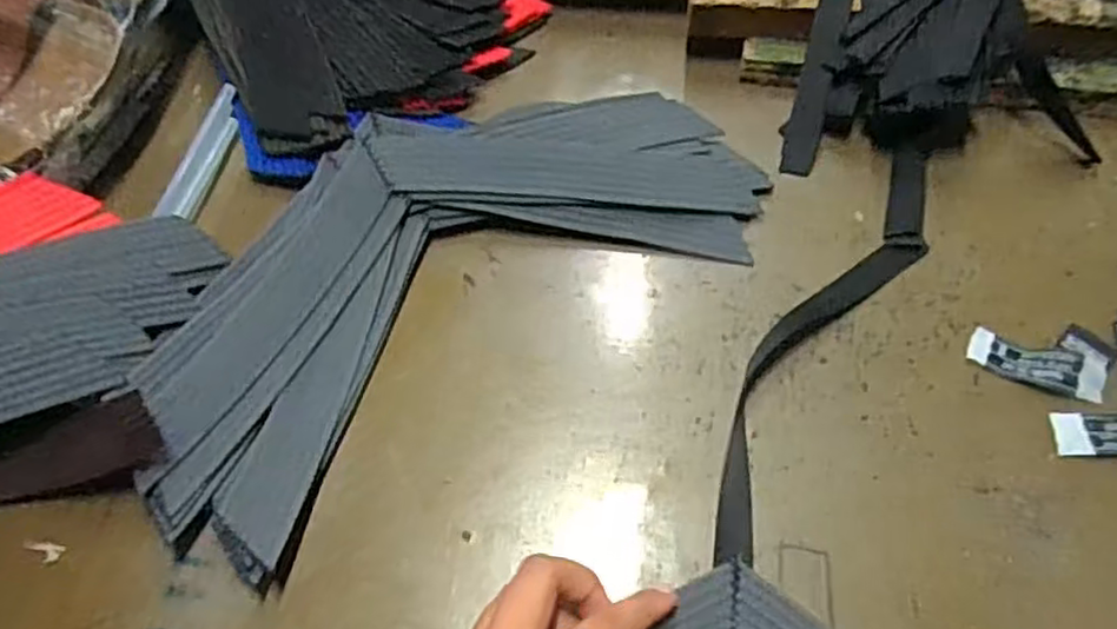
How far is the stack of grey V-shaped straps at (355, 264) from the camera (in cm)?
39.4
